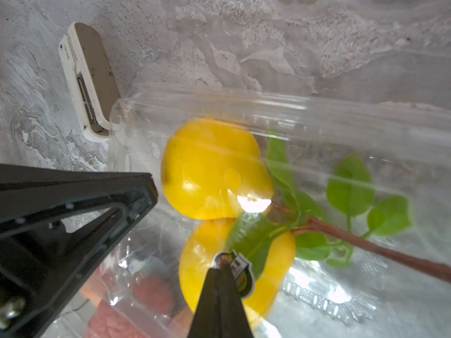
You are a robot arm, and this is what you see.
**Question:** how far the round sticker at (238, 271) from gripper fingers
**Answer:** 0.9 centimetres.

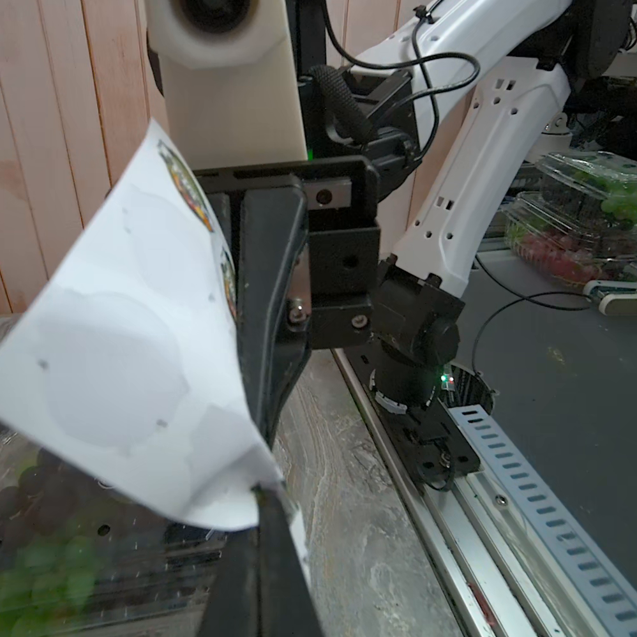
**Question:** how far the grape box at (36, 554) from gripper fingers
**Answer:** 25.6 centimetres.

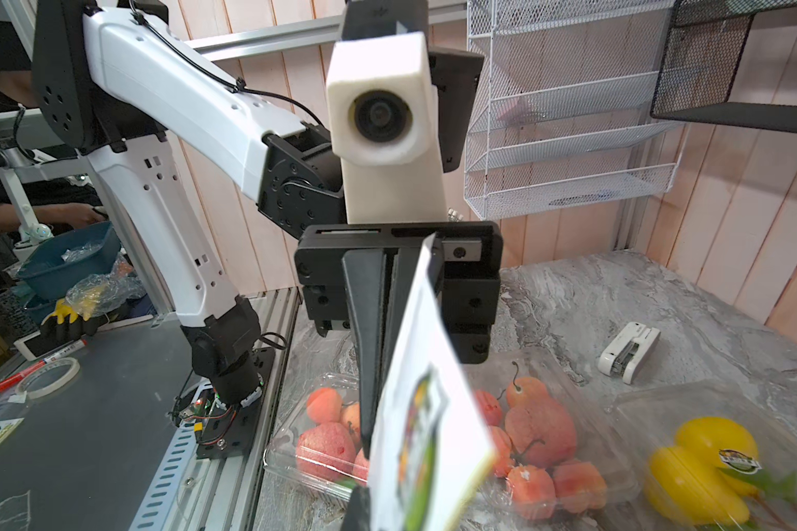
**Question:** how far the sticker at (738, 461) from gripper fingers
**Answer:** 36.2 centimetres.

